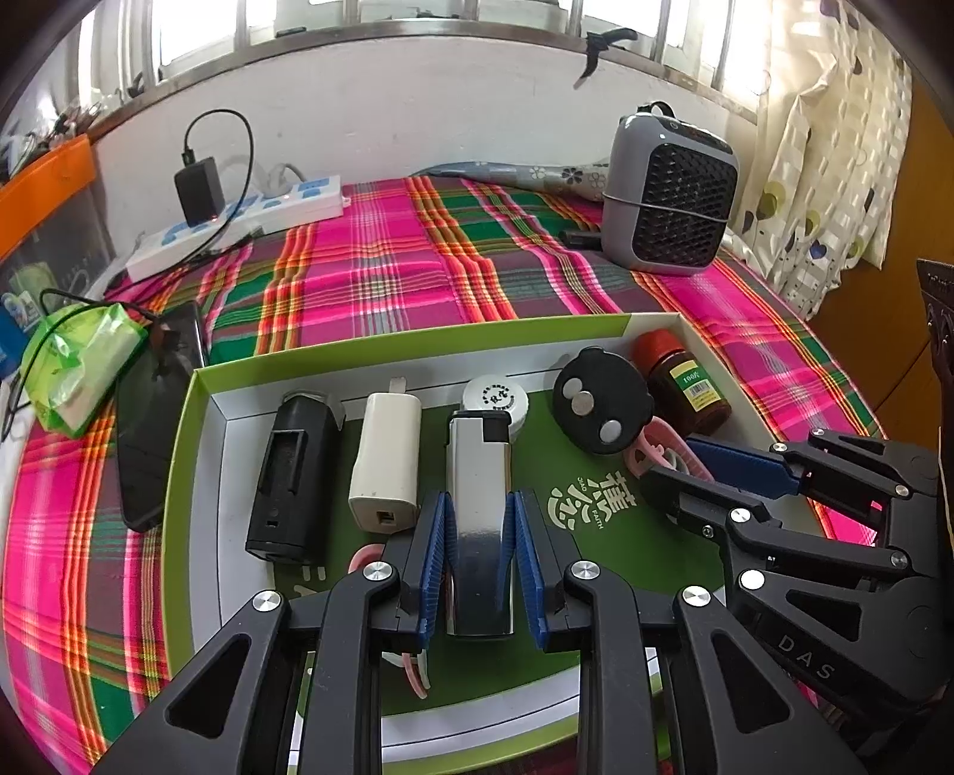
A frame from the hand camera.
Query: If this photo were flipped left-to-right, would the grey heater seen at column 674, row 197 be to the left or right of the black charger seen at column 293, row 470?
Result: Left.
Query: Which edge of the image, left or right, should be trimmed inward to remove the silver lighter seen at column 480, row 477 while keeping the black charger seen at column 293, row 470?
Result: Right.
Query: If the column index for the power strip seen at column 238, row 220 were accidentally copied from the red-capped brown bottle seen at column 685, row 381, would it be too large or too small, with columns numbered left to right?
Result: Too large.
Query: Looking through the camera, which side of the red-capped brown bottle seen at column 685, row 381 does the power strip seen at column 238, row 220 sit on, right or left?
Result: Left.
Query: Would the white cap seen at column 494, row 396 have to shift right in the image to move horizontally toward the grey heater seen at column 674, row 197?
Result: Yes.
